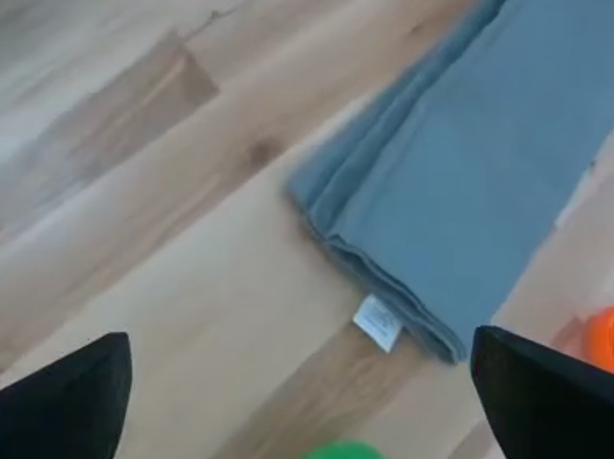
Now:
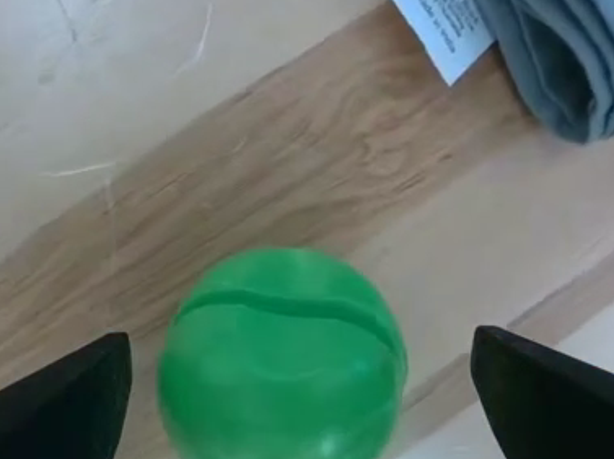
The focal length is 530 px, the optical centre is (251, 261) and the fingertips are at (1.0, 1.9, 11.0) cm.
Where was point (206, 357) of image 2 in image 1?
out of view
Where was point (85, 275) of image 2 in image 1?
out of view
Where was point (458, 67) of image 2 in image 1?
[390, 341]
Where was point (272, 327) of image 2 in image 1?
out of view
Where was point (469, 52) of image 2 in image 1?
[393, 333]
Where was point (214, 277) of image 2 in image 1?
out of view
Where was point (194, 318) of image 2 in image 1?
out of view
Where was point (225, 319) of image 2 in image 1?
out of view
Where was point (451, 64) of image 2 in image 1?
[386, 340]
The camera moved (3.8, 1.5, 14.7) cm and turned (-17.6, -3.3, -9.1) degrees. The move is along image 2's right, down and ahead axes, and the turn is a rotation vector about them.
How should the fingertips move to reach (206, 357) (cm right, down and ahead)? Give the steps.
Same point in image 1: out of view, so can't triangulate
Depth by eye ≈ 9.0 cm
Right of the camera = (x - centre x) * depth / focal length = (206 - 251) * 9.0 / 530 = -0.8 cm
Down from the camera = (y - centre y) * depth / focal length = (357 - 261) * 9.0 / 530 = 1.6 cm
Offset = (right, down, depth) - fingertips = (-0.8, 1.6, 9.0) - (1.0, 1.9, 11.0) = (-1.8, -0.3, -2.0) cm
Between the fingers? yes
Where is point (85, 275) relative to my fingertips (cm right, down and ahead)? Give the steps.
Same point in image 1: out of view, so can't triangulate
Depth by eye ≈ 12.1 cm
Right of the camera = (x - centre x) * depth / focal length = (85 - 251) * 12.1 / 530 = -3.8 cm
Down from the camera = (y - centre y) * depth / focal length = (275 - 261) * 12.1 / 530 = 0.3 cm
Offset = (right, down, depth) - fingertips = (-3.8, 0.3, 12.1) - (1.0, 1.9, 11.0) = (-4.8, -1.6, 1.1) cm
Between the fingers? no
